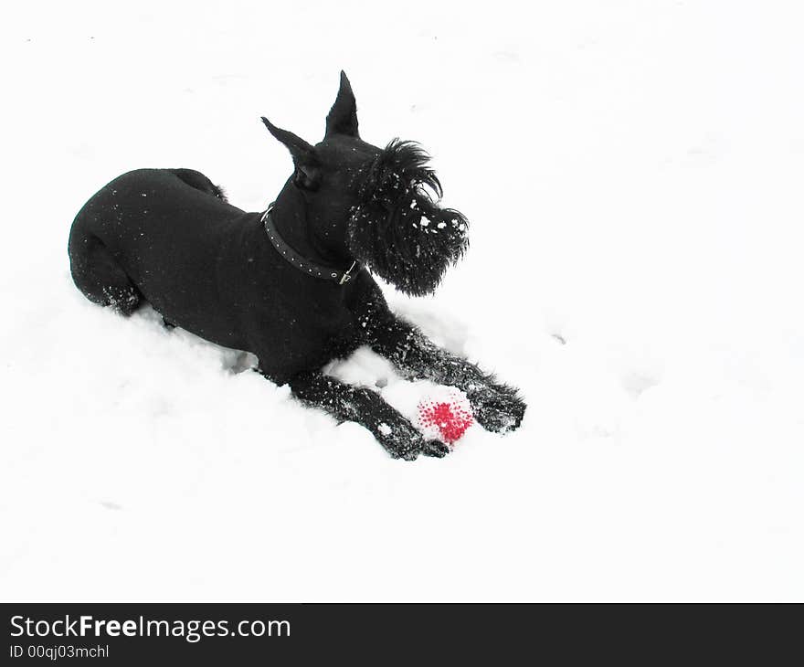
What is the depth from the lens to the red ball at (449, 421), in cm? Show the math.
Edge pixels: (418, 420), (474, 420)
Actual size parallel to the image plane ≈ 23.8 cm
Size in pixels = 474 − 418 = 56 px
Focal length ≈ 710 px
Distance from the camera = focal length × actual size / size in pixels = 710 × 23.8 / 56 = 301.8 cm
